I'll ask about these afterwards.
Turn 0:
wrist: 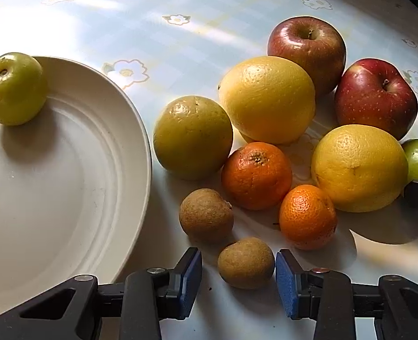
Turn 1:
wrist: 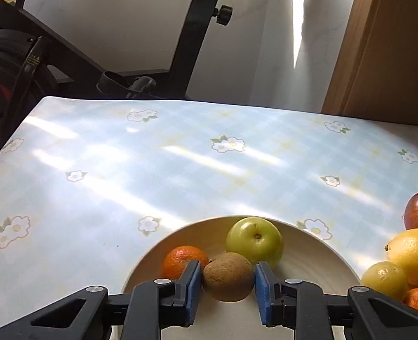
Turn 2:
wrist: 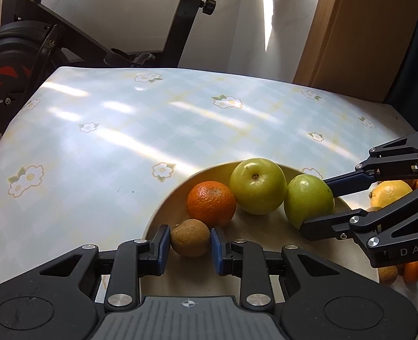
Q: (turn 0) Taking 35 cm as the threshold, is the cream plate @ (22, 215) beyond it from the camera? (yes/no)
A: no
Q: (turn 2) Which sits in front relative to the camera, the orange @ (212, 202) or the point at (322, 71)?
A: orange @ (212, 202)
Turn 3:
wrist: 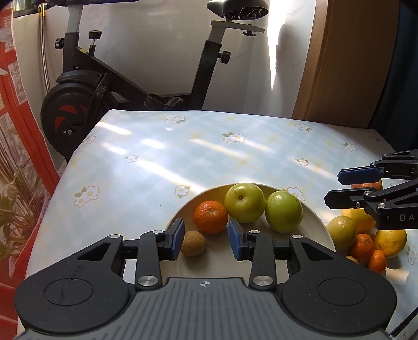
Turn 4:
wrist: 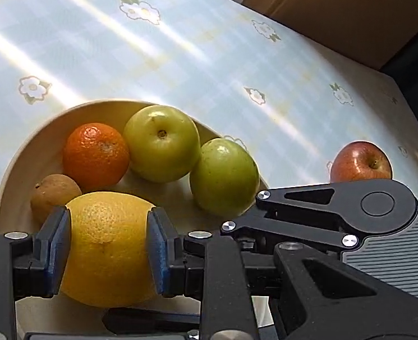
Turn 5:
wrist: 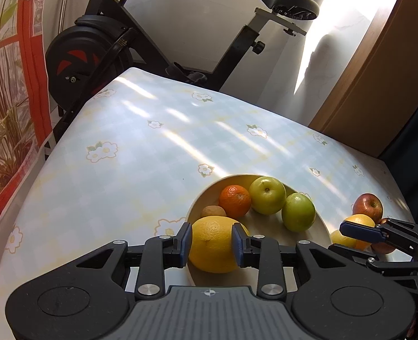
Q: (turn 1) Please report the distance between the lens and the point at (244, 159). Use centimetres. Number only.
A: 38.0
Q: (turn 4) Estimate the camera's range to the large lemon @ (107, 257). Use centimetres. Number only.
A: 15.2
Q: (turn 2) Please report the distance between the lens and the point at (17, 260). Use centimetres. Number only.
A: 13.2
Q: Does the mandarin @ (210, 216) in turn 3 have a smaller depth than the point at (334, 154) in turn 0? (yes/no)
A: no
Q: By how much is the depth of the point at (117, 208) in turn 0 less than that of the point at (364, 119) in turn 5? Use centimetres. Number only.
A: 31.6
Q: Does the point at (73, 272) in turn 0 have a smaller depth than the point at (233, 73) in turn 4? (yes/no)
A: yes
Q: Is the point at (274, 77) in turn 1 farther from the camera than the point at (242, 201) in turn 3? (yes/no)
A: yes
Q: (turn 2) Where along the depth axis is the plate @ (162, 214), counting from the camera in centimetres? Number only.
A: 16.4
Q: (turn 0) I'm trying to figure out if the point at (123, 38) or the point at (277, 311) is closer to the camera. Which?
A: point at (277, 311)
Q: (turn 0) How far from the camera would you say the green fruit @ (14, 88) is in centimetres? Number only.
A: 16.9
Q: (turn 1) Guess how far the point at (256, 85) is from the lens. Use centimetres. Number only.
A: 111.2
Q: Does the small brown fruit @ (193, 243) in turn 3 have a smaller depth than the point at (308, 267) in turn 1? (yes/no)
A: yes
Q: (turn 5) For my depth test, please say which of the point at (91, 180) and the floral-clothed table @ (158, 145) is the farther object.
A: floral-clothed table @ (158, 145)
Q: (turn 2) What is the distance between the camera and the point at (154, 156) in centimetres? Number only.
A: 23.6
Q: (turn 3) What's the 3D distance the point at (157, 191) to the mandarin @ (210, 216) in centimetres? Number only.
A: 9.9
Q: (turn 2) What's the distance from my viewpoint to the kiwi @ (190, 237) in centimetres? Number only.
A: 14.4
